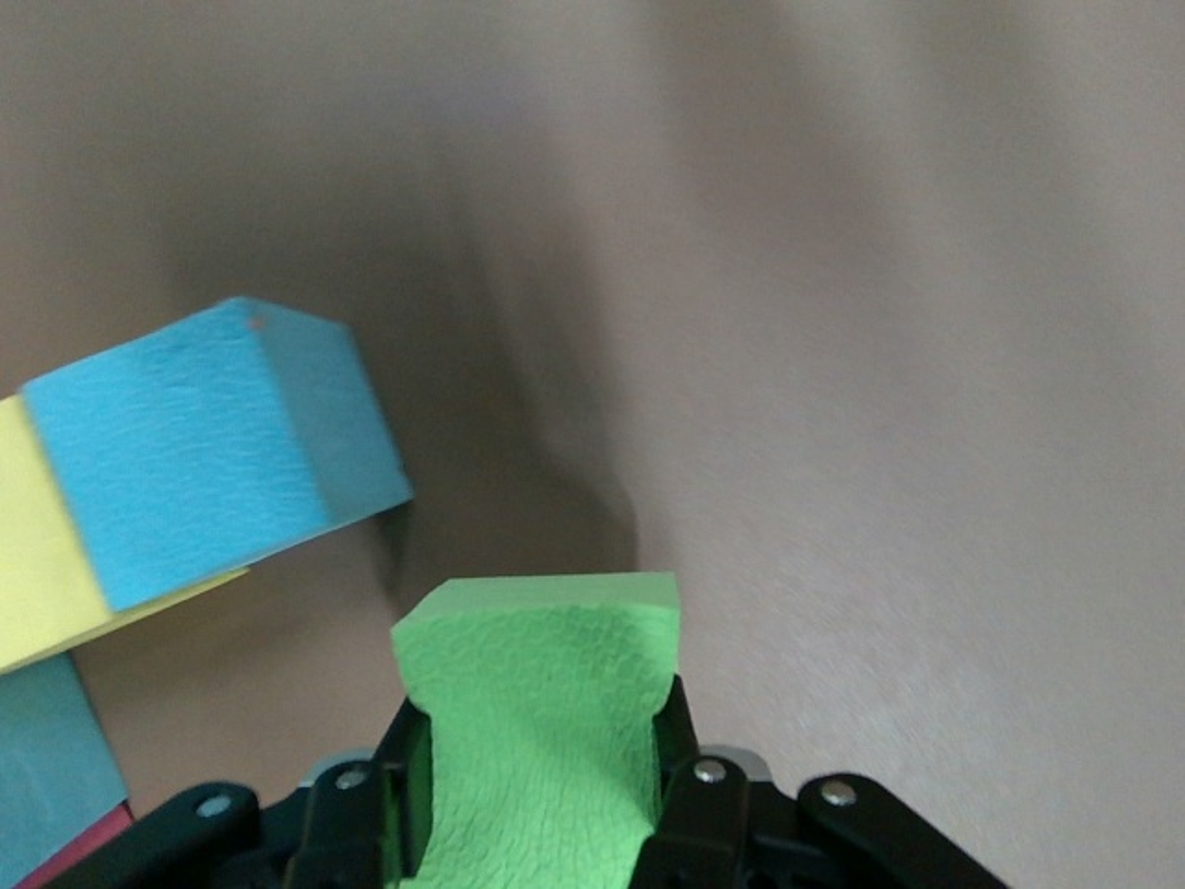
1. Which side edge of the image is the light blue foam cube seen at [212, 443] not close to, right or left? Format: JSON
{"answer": "right"}
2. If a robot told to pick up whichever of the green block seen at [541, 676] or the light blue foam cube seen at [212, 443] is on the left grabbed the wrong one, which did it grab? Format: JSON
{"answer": "the green block"}
